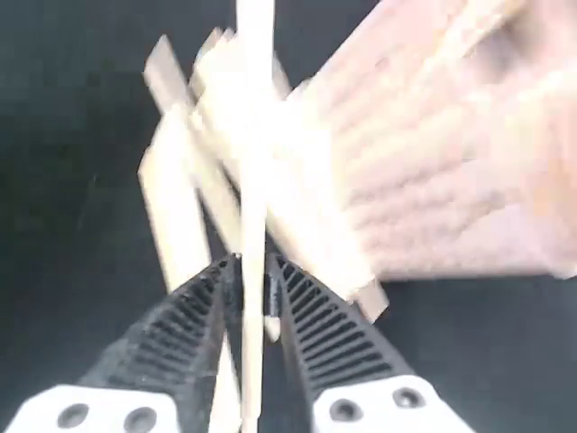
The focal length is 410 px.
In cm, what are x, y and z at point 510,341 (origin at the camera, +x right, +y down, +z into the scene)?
(18.8, 10.9, 34.1)

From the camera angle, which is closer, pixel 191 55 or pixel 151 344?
pixel 151 344

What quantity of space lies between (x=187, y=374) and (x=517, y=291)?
0.35m

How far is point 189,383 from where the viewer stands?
82mm

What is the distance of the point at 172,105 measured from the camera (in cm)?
27.0

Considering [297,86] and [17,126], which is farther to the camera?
[297,86]

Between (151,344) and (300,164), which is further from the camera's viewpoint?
(300,164)

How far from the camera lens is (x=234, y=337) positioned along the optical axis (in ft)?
0.86

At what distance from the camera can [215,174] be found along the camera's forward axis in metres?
0.27

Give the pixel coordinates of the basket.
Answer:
(451, 189)

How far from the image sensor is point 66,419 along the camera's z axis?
0.238ft

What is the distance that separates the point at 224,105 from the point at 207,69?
2.7 centimetres

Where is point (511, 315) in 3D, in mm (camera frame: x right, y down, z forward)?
(192, 88, 346)

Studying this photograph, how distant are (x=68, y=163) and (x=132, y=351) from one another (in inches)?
7.44

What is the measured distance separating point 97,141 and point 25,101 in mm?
44

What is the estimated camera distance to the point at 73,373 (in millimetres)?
227

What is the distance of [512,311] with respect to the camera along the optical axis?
0.35m

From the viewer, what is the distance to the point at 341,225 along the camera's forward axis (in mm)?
294
